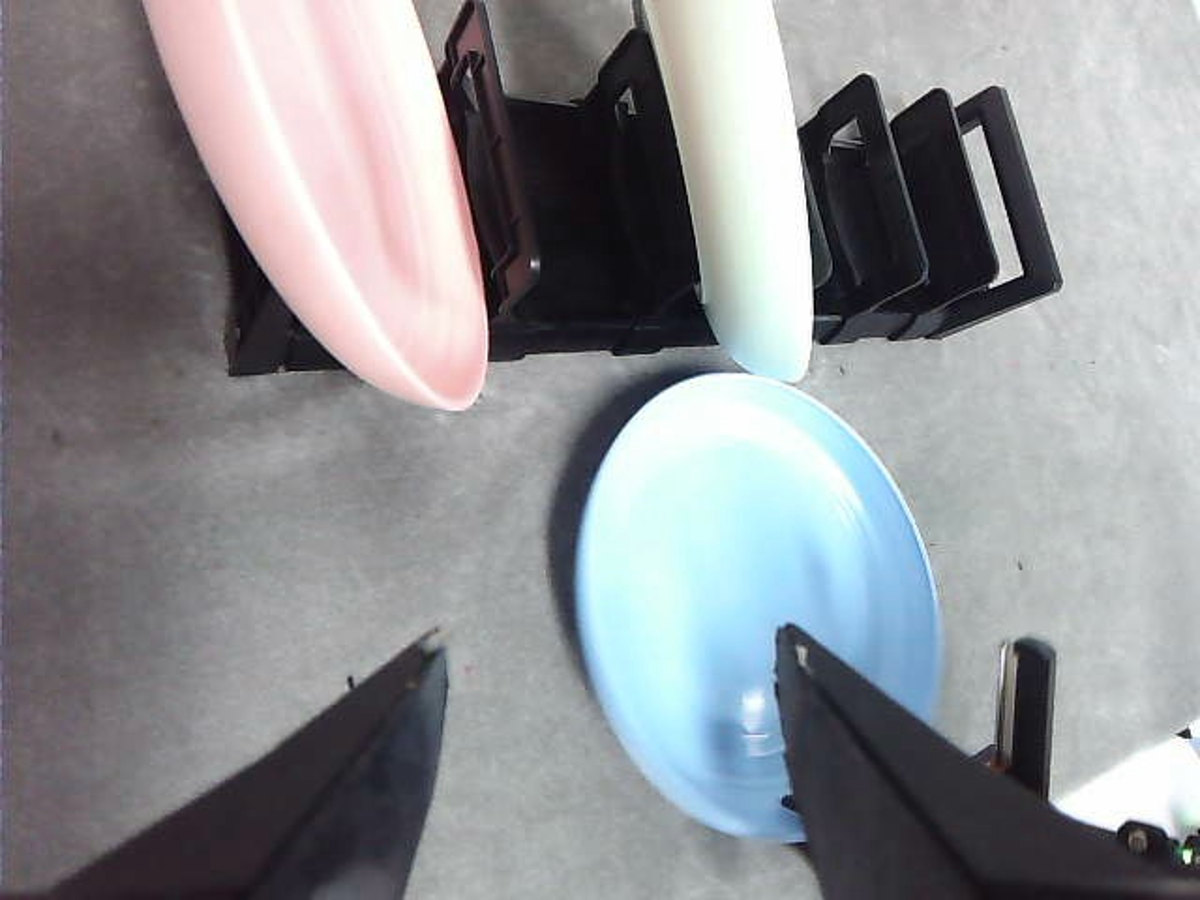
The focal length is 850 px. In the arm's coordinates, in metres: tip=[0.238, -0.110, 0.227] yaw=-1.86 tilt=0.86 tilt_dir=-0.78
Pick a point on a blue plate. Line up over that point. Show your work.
Blue plate: pixel (743, 516)
Going straight down, the gripper lands at: (328, 732)
Error right in the image ≈ 0.179 m
Error up in the image ≈ 0.100 m
Image right, in the arm's axes = (cos(yaw), sin(yaw)) = (cos(-1.86), sin(-1.86)) = (-0.285, -0.958)
Image up, in the arm's axes = (-sin(yaw), cos(yaw)) = (0.958, -0.285)
Move = error right * image right + error up * image up = 0.179 * (-0.285, -0.958) + 0.100 * (0.958, -0.285) = (0.045, -0.200) m
Goal = tip + move = (0.238, -0.110) + (0.045, -0.200) = (0.283, -0.310) m
Length of the move = sqrt(0.045^2 + (-0.200)^2) = 0.205 m
Lined up before the move (within 0.02 m)? 0.205 >= 0.02, so no
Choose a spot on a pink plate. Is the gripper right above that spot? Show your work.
Pink plate: pixel (389, 257)
Going straight down, the gripper lands at: (328, 732)
Error right in the image ≈ -0.010 m, ignoring height (the point only appears right of the landing spot because of the viewpoint)
Error up in the image ≈ 0.148 m
Image right, in the arm's axes = (cos(yaw), sin(yaw)) = (cos(-1.86), sin(-1.86)) = (-0.285, -0.958)
Image up, in the arm's axes = (-sin(yaw), cos(yaw)) = (0.958, -0.285)
Move = error right * image right + error up * image up = -0.010 * (-0.285, -0.958) + 0.148 * (0.958, -0.285) = (0.145, -0.033) m
Goal = tip + move = (0.238, -0.110) + (0.145, -0.033) = (0.383, -0.143) m
Length of the move = sqrt(0.145^2 + (-0.033)^2) = 0.149 m
Lined up (within 0.02 m)? 0.149 >= 0.02, so no
